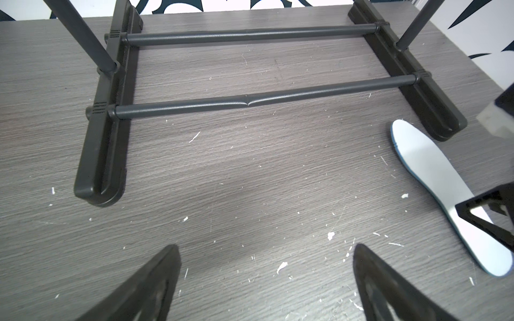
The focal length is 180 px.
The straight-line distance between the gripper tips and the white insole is 33 cm.
